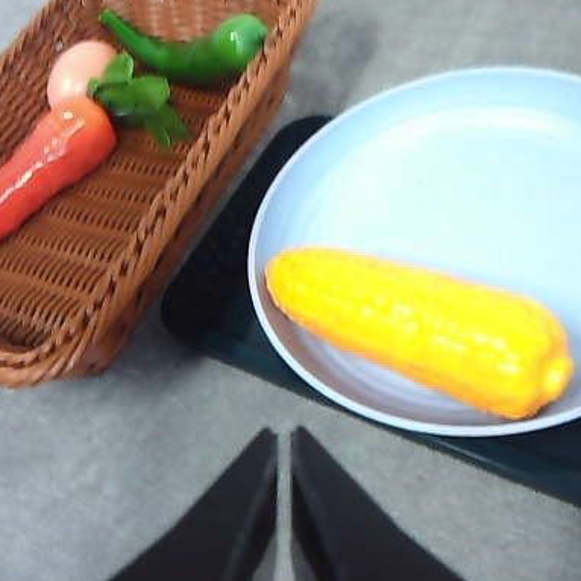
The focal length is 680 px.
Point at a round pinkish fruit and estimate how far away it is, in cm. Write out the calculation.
Position in the image: (79, 69)
Opposite edges: (48, 103), (100, 41)
Span in pixels = √((100 - 48)² + (103 - 41)²) = 81 px
Real span ≈ 5.1 cm
Depth = focal length · real span / span in pixels = 680 · 5.1 / 81 = 42.8 cm
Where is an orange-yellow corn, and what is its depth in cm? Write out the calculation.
Position in the image: (417, 329)
Opposite edges: (266, 283), (571, 374)
Span in pixels = √((571 - 266)² + (374 - 283)²) = 318 px
Real span ≈ 12.9 cm
Depth = focal length · real span / span in pixels = 680 · 12.9 / 318 = 27.6 cm
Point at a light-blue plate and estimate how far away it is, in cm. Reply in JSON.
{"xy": [511, 163], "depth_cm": 33.9}
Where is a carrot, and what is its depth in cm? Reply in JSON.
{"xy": [18, 187], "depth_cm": 38.5}
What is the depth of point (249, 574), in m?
0.086
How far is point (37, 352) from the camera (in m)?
0.275
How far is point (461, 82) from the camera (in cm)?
35.0
